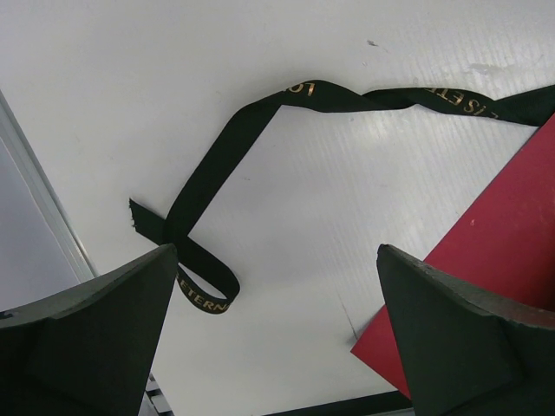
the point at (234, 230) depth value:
28 centimetres
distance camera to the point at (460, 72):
22 centimetres
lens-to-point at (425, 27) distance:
22 centimetres
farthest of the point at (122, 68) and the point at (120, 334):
the point at (122, 68)
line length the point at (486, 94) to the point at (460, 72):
2 centimetres
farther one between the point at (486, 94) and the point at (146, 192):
the point at (146, 192)
